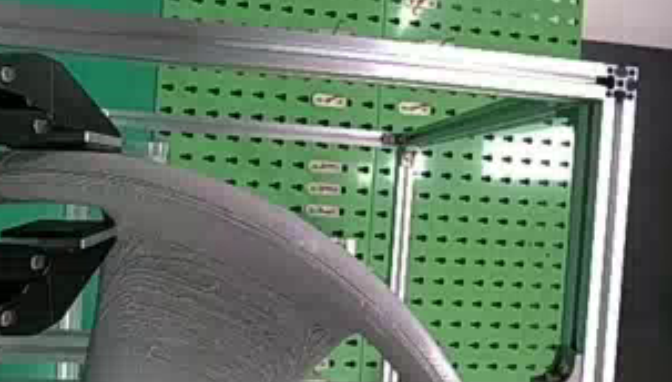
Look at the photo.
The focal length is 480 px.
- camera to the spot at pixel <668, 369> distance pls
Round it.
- approx. 135cm
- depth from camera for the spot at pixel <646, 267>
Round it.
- approx. 133cm
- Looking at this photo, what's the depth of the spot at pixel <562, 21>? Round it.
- approx. 120cm
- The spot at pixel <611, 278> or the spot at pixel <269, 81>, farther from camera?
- the spot at pixel <269, 81>
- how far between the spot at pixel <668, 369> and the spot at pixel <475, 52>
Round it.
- approx. 148cm
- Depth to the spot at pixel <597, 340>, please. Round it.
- approx. 28cm
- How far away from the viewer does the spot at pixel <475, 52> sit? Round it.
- approx. 26cm
